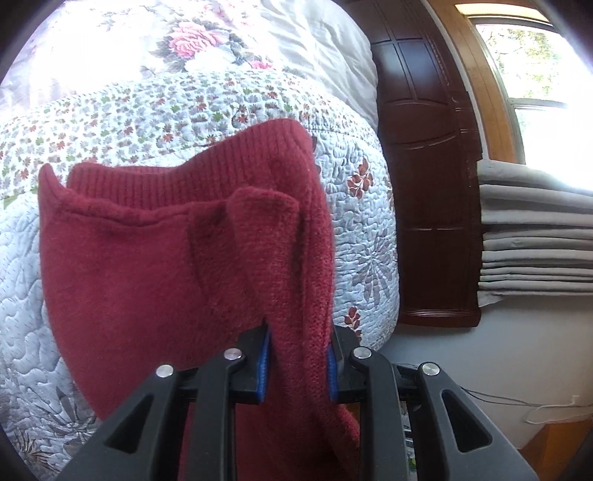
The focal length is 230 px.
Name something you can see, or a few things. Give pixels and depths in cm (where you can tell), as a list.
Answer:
- dark wooden panel [426,178]: 77.5 cm
- dark red knitted garment [156,266]
- white floral duvet [230,41]
- leaf-patterned quilt [156,111]: 21.7 cm

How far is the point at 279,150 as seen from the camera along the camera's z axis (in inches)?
5.11

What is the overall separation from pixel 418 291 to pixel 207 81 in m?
1.049

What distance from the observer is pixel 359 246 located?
0.460m

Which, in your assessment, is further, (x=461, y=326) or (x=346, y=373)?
(x=461, y=326)

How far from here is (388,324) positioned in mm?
592

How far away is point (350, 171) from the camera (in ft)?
1.309

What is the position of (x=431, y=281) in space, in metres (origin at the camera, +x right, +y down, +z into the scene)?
(0.593, 0.133, 0.870)

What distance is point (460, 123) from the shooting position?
0.624m

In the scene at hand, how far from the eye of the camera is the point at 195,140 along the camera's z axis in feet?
0.792

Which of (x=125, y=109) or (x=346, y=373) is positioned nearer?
(x=346, y=373)

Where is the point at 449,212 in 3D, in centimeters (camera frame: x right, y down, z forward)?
(61.6, -15.5, 76.1)

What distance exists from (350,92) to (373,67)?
8.71 inches

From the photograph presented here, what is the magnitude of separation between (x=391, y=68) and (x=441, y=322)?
3.825 ft

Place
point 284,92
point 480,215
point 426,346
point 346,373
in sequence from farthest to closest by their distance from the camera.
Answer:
1. point 426,346
2. point 480,215
3. point 284,92
4. point 346,373

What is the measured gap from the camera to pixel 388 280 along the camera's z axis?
55.5cm

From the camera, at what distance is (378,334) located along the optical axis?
1.813ft

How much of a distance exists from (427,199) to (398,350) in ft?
3.009
